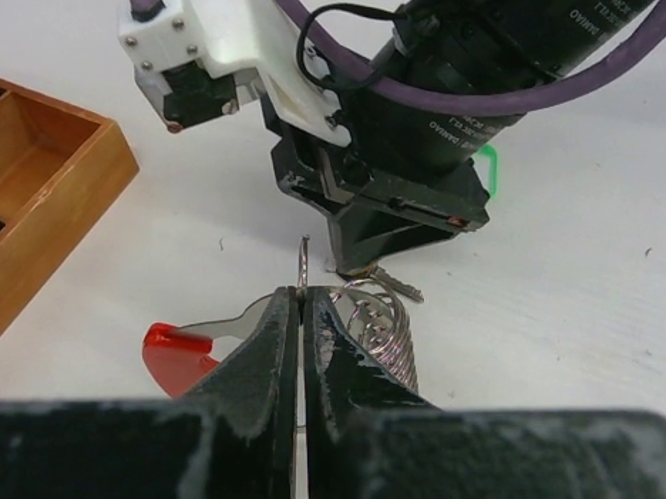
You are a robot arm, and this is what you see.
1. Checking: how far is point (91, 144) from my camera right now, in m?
0.326 meters.
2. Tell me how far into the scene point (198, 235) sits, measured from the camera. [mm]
344 millimeters.
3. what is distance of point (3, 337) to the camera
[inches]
12.3 inches.
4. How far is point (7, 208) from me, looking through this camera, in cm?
36.1 centimeters.
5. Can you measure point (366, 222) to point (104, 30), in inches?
13.6 inches.
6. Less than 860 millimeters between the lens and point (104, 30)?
Yes.
